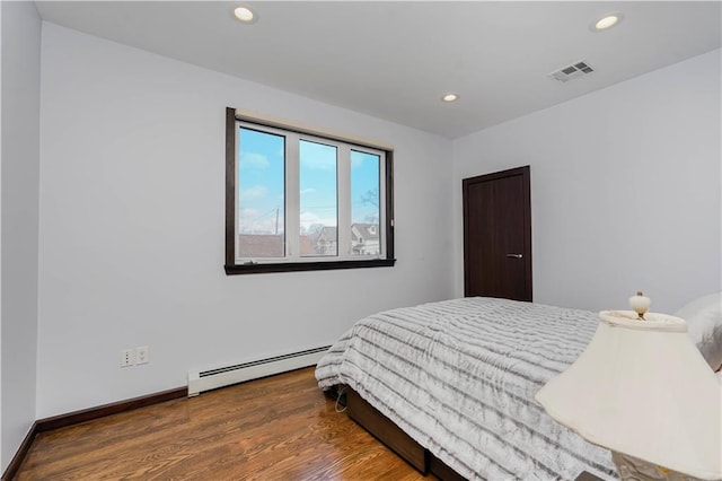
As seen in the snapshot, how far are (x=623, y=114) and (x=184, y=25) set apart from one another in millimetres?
3593

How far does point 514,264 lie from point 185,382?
3406 mm

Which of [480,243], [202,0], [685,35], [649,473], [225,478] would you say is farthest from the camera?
[480,243]

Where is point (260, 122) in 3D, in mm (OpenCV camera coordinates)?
(-906, -1057, 2943)

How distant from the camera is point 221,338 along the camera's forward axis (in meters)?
2.68

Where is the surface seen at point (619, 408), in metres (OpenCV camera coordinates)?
(0.45, 0.29, 0.57)

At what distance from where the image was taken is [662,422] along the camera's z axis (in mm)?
528

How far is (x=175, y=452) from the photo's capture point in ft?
5.80

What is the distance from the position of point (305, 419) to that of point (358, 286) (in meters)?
1.59

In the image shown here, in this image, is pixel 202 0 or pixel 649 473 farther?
pixel 202 0

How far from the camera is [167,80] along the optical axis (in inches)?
98.9

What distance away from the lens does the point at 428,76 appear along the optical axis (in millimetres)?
2801

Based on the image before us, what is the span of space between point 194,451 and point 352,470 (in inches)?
34.5

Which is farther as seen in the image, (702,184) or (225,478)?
(702,184)

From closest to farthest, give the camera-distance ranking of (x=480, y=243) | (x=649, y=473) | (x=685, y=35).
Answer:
1. (x=649, y=473)
2. (x=685, y=35)
3. (x=480, y=243)

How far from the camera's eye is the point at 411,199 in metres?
4.01

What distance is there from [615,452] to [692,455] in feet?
0.36

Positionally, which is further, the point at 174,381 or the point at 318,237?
the point at 318,237

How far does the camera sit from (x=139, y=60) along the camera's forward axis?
7.88 feet

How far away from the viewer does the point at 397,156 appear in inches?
154

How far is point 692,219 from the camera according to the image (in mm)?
2568

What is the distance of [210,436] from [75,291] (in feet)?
4.26

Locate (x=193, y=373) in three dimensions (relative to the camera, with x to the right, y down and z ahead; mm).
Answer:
(-1279, 1012, 2506)
